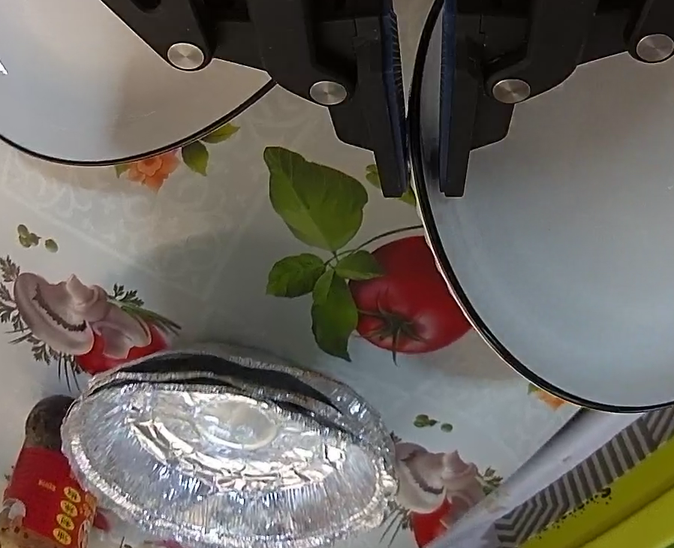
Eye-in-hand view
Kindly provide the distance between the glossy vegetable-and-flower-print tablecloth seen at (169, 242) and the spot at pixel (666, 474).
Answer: 348 mm.
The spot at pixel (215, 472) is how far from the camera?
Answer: 281 mm.
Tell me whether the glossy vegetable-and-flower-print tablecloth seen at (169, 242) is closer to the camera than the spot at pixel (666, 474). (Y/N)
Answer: Y.
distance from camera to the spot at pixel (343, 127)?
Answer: 93 mm.
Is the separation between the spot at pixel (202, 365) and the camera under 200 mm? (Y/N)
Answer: Y.
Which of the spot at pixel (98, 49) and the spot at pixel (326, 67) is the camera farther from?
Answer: The spot at pixel (98, 49).
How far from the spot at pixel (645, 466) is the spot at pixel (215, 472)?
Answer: 310 mm.
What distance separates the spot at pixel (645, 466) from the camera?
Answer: 265 mm.
